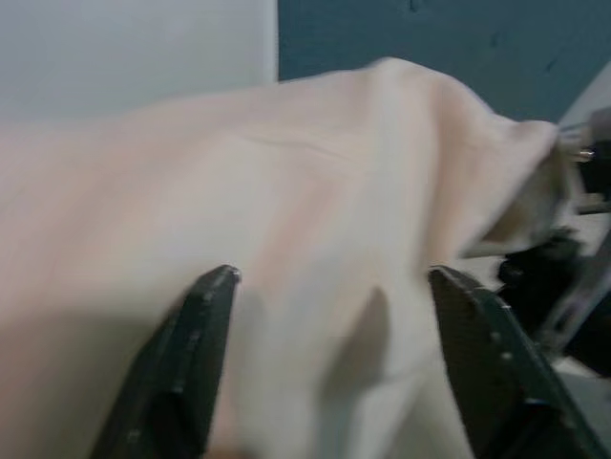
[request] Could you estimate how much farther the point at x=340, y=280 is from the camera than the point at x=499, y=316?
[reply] 42 millimetres.
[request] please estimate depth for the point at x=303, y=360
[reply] Somewhere near 118 millimetres.
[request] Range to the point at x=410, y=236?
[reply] It's roughly 139 millimetres from the lens.
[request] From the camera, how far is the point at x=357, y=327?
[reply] Close to 127 millimetres.
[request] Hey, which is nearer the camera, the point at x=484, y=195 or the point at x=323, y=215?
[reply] The closer one is the point at x=323, y=215.
